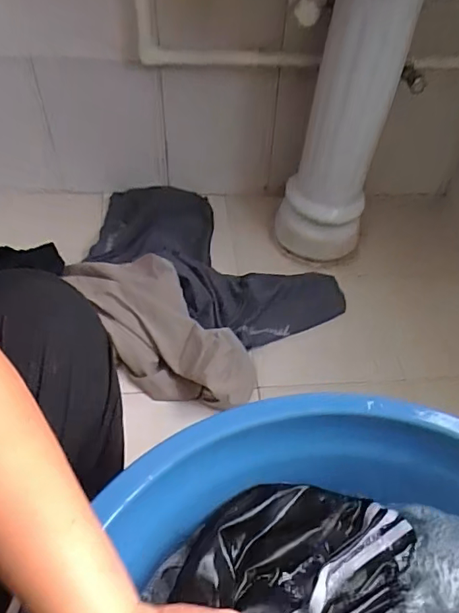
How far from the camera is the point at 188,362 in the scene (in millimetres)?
930

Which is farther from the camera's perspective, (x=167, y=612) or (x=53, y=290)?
(x=53, y=290)

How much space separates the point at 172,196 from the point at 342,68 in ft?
1.796

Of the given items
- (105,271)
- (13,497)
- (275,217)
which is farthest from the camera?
(275,217)

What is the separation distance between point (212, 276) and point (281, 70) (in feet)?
1.578

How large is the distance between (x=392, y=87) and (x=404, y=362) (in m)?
0.506

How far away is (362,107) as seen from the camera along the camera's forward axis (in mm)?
1000

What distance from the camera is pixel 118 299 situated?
3.204 ft

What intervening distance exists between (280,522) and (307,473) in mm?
59

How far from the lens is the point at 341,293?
113.1cm

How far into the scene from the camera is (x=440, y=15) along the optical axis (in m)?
1.011

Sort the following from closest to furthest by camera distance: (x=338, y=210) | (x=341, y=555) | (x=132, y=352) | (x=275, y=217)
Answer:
(x=341, y=555) → (x=132, y=352) → (x=338, y=210) → (x=275, y=217)

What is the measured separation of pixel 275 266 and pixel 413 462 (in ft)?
2.891

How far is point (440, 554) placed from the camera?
0.429m

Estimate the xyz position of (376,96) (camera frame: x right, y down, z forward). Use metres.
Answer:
(0.263, -0.365, 0.984)

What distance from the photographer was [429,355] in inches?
41.58

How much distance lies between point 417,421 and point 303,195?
0.879 meters

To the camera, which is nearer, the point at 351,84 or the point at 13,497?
the point at 13,497

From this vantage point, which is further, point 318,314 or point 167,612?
point 318,314

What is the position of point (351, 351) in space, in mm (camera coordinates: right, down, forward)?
(252, 95, 1054)

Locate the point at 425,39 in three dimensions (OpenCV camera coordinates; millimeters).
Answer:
(367, -485, 1043)

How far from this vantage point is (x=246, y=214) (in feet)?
4.581

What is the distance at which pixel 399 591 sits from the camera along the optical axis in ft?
1.322
